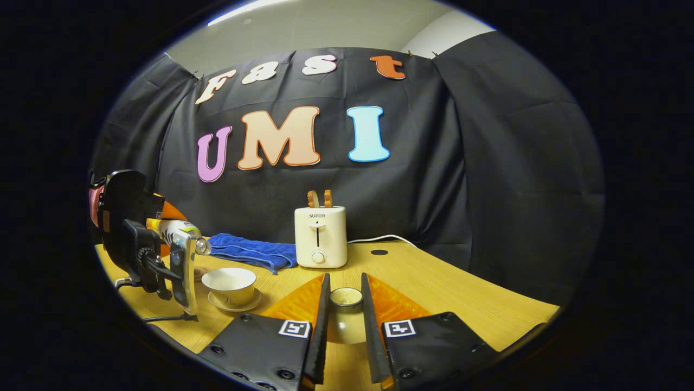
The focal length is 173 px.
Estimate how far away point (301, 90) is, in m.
0.756
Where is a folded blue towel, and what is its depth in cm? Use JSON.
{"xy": [249, 253], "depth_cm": 43.4}
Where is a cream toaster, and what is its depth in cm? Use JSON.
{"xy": [319, 236], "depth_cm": 42.0}
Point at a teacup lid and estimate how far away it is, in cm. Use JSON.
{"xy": [346, 309], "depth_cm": 9.7}
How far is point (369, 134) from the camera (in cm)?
75.6
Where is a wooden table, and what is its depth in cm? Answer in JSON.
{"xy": [444, 287], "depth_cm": 26.3}
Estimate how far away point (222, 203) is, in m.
0.757
